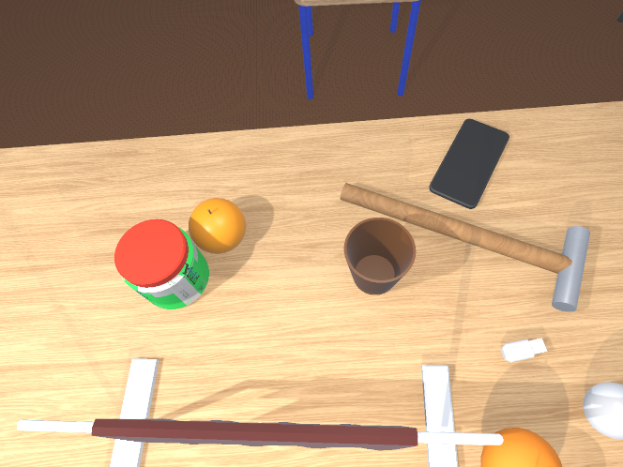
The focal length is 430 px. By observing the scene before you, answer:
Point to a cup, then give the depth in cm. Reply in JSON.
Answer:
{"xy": [378, 254], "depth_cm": 57.1}

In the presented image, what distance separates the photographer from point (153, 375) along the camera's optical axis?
516 mm

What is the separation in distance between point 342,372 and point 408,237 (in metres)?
0.179

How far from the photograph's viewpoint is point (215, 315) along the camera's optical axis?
1.818ft

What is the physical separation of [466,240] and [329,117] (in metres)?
1.321

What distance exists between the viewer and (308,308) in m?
0.551

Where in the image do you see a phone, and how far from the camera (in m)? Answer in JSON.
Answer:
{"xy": [469, 163], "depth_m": 0.623}

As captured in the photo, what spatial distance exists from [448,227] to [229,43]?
1.774 m

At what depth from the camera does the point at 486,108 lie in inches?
69.31

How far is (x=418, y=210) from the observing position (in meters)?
0.575

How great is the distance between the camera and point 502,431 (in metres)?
0.437

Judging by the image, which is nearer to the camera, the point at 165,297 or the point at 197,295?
the point at 165,297

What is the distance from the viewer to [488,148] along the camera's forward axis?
0.632 meters

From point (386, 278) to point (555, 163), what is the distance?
0.312m

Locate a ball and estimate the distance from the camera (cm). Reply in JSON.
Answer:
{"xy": [615, 411], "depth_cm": 43.0}

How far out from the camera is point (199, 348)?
537 millimetres

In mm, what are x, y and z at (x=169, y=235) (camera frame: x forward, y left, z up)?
(501, 164, -3)

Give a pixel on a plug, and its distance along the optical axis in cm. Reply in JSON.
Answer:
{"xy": [523, 350], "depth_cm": 49.9}

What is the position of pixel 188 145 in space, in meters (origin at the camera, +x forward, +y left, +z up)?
(0.676, 0.191, 0.136)

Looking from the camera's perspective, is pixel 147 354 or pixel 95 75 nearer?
pixel 147 354

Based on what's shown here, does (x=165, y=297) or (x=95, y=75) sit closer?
(x=165, y=297)
